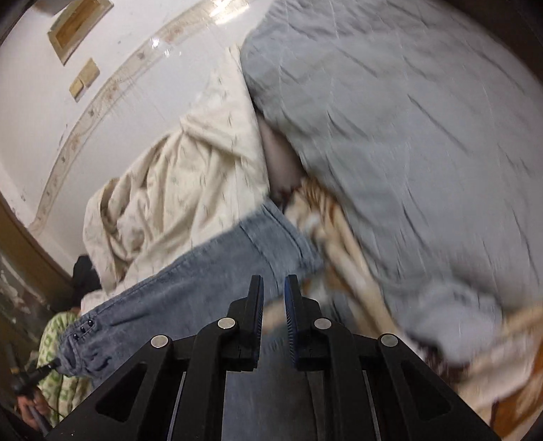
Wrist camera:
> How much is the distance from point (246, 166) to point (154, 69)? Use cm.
Just about 55.0 centimetres.
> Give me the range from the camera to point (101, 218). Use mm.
It's roughly 445 millimetres from the lens.
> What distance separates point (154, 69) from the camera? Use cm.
Somewhere near 50.4 centimetres.
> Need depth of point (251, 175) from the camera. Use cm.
That's 34.6 centimetres.
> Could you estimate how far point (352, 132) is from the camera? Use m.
About 0.201 metres from the camera.
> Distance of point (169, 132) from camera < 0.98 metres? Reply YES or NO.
YES
